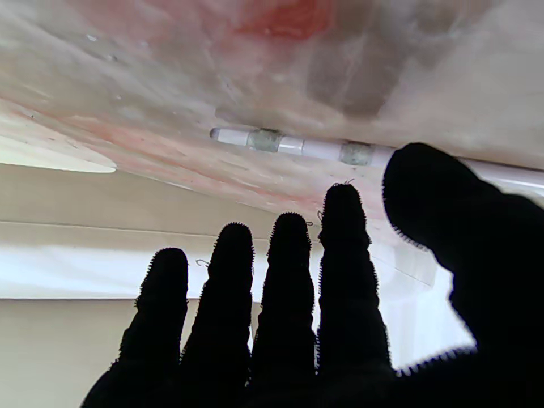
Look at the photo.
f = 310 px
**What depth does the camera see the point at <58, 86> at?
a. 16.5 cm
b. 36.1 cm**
a

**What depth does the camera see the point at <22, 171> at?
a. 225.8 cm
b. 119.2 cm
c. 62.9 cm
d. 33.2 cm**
d

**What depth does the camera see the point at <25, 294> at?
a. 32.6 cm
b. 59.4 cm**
a

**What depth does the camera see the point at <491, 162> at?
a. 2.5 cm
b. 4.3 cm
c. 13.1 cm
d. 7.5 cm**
c

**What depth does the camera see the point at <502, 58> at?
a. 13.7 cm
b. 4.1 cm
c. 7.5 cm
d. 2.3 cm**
c

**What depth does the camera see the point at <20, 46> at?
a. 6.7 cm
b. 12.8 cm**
b

